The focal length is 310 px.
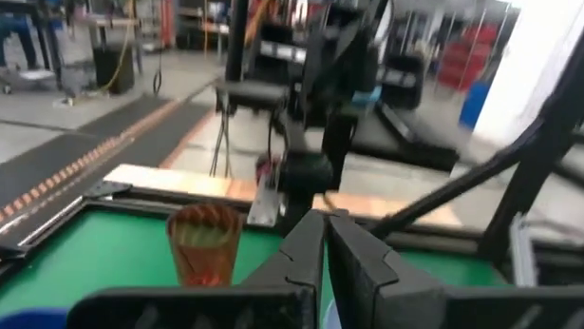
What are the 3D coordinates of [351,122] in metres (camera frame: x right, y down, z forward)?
(0.163, -0.114, 0.836)

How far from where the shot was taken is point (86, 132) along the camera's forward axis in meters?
2.70

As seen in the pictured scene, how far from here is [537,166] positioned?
0.45 metres

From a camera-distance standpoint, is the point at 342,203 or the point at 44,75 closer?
the point at 342,203

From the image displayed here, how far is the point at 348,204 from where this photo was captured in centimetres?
65.7

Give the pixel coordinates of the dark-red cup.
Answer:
(204, 244)

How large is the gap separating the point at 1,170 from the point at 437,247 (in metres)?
2.62

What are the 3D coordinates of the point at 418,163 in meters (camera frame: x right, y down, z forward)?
(0.345, -0.004, 0.832)

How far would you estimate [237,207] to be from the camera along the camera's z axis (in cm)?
57.7

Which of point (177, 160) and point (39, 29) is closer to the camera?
point (177, 160)

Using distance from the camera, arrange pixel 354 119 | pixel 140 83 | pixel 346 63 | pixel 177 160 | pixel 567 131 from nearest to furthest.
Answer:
pixel 346 63
pixel 567 131
pixel 354 119
pixel 177 160
pixel 140 83

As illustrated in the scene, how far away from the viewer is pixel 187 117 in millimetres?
3368

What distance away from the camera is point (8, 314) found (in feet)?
1.07

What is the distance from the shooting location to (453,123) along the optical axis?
3973 millimetres

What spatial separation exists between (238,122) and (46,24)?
2.37 m

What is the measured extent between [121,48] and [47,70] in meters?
0.91

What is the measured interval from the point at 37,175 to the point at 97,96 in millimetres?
1882

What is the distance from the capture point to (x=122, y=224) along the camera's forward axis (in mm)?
508
